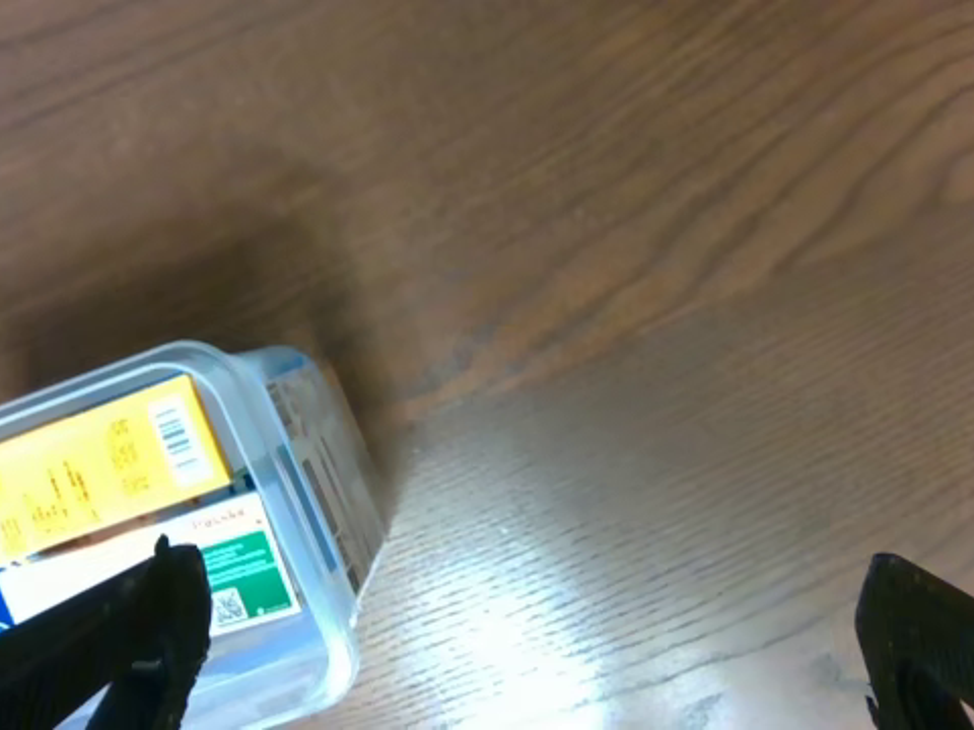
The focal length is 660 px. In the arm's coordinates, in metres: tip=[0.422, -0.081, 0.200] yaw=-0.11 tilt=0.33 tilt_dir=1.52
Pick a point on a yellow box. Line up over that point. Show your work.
Yellow box: pixel (124, 457)
Going straight down, the gripper lands at: (543, 393)
Error right in the picture ~ -0.140 m
Error up in the picture ~ -0.010 m
Picture right, in the arm's axes = (cos(yaw), sin(yaw)) = (cos(-0.11), sin(-0.11)) = (0.994, -0.110)
Picture up, in the arm's axes = (-sin(yaw), cos(yaw)) = (0.110, 0.994)
Move = error right * picture right + error up * picture up = -0.140 * (0.994, -0.110) + (-0.010) * (0.110, 0.994) = (-0.140, 0.005) m
Goal = tip + move = (0.422, -0.081) + (-0.140, 0.005) = (0.282, -0.076) m
Distance to move = sqrt((-0.140)**2 + 0.005**2) = 0.140 m
Lined up before moving (within 0.02 m)? 0.140 >= 0.02, so no
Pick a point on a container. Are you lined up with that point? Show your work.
Container: pixel (279, 672)
Going straight down, the gripper lands at: (543, 393)
Error right in the picture ~ -0.101 m
Error up in the picture ~ -0.102 m
Picture right, in the arm's axes = (cos(yaw), sin(yaw)) = (cos(-0.11), sin(-0.11)) = (0.994, -0.110)
Picture up, in the arm's axes = (-sin(yaw), cos(yaw)) = (0.110, 0.994)
Move = error right * picture right + error up * picture up = -0.101 * (0.994, -0.110) + (-0.102) * (0.110, 0.994) = (-0.112, -0.090) m
Goal = tip + move = (0.422, -0.081) + (-0.112, -0.090) = (0.310, -0.171) m
Distance to move = sqrt((-0.112)**2 + (-0.090)**2) = 0.144 m
Lined up (within 0.02 m)? 0.144 >= 0.02, so no
